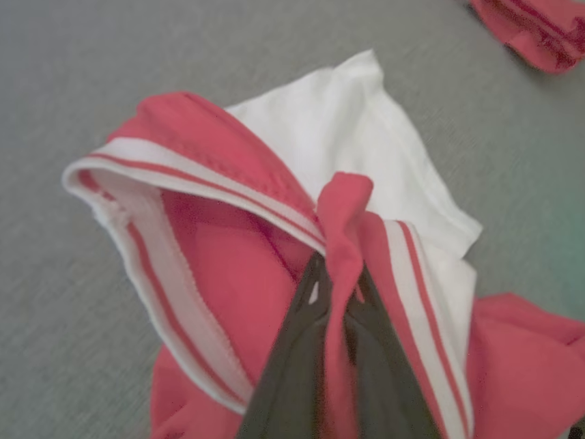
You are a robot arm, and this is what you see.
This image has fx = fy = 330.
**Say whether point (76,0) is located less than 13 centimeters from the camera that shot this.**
no

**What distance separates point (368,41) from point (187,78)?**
about 14.0 centimeters

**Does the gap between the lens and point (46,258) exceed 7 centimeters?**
yes

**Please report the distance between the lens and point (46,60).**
about 18.3 centimeters

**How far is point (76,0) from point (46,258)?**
about 15.7 centimeters

